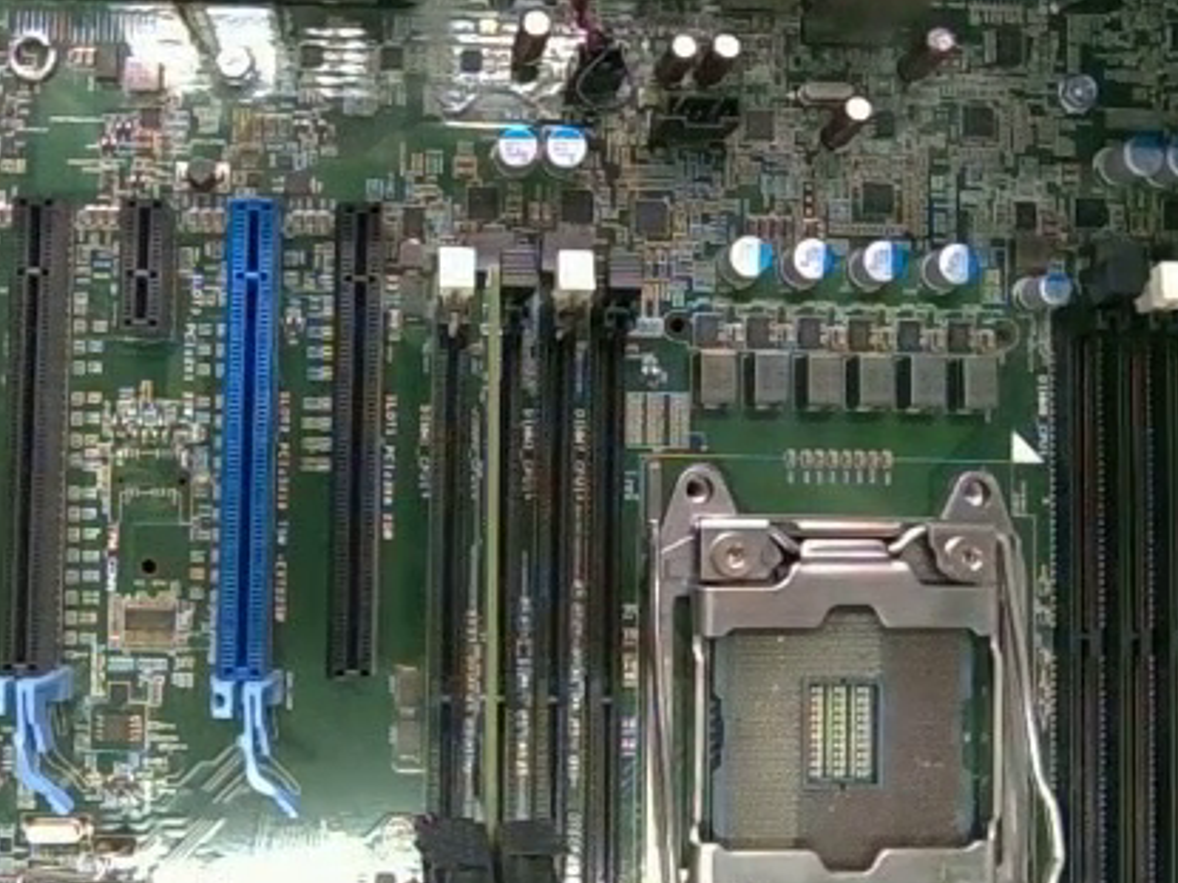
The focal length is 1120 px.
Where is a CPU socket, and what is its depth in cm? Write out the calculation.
Pixel: (850, 802)
Edge pixels: (644, 729), (1039, 735)
Apparent span = √((1039 - 644)² + (735 - 729)²) = 395 px
Real span ≈ 8.1 cm
Depth = focal length × real span / apparent span = 1120 × 8.1 / 395 = 23.0 cm
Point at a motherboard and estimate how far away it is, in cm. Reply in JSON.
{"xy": [483, 410], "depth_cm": 22.2}
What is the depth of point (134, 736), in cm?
21.8
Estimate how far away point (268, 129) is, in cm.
22.5
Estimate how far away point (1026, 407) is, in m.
0.227
